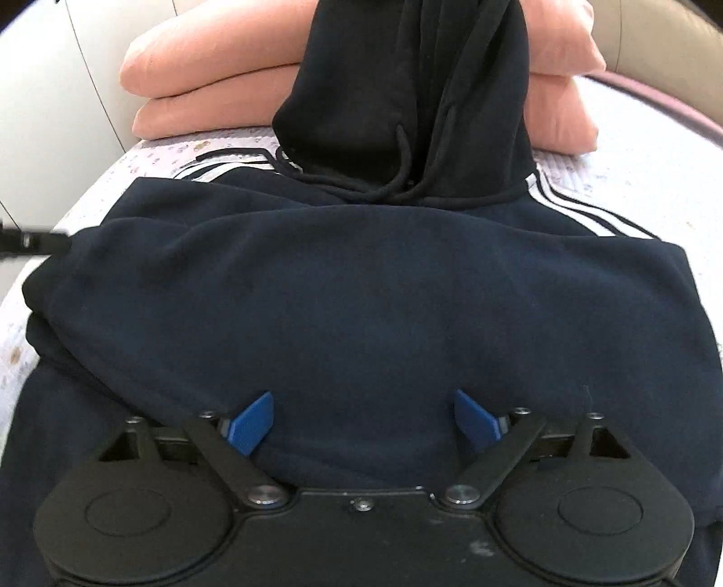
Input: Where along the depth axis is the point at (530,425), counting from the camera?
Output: 7.8 centimetres.
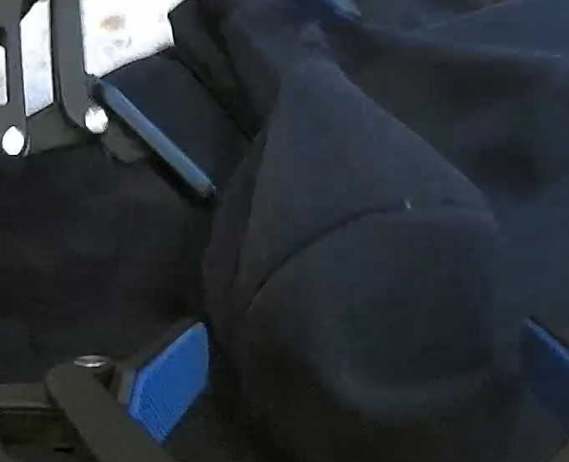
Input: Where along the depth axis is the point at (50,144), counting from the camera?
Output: 21.2 centimetres.
